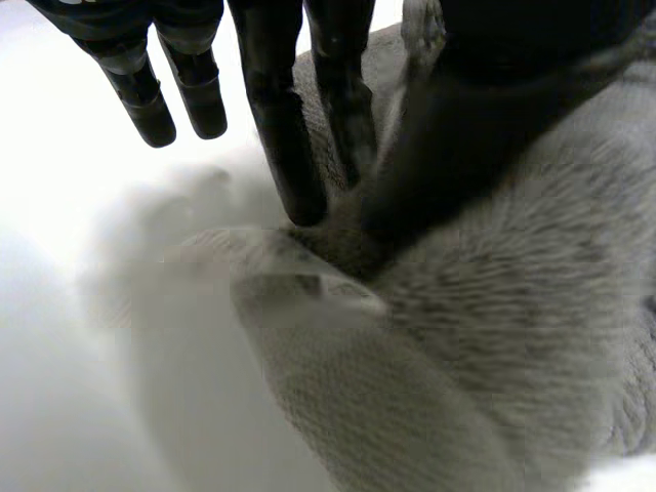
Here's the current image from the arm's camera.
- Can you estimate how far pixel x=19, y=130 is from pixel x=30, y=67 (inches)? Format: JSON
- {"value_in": 3.4}
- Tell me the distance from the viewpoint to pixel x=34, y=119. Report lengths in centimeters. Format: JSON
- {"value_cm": 26.9}
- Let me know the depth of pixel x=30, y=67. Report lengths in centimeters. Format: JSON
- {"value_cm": 31.1}
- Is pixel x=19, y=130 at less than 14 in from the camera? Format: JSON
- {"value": true}
